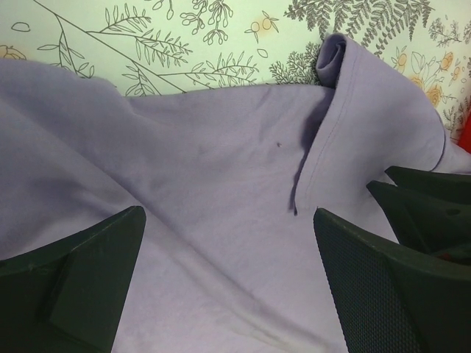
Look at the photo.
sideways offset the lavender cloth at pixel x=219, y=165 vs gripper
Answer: left by 6 mm
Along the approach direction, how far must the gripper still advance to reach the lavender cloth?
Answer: 59 mm
